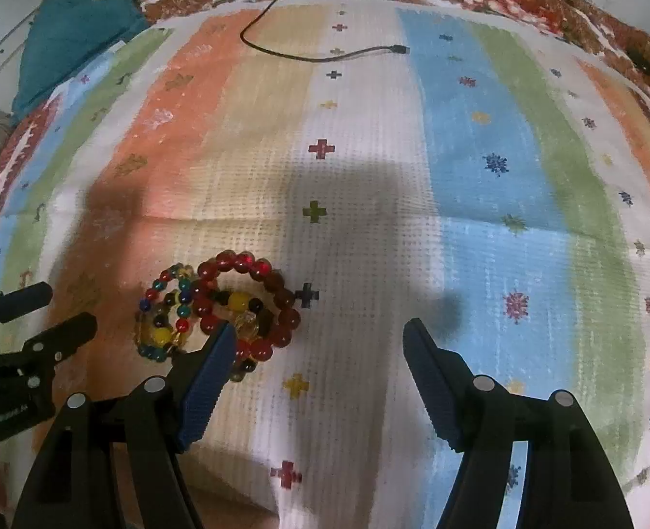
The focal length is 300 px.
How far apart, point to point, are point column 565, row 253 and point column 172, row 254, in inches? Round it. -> 12 in
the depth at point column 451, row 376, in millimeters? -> 81 mm
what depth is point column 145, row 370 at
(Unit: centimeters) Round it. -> 17 cm
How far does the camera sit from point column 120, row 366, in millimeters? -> 168 mm
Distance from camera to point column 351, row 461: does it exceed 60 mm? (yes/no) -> Yes
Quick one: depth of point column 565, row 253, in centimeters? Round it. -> 17 cm
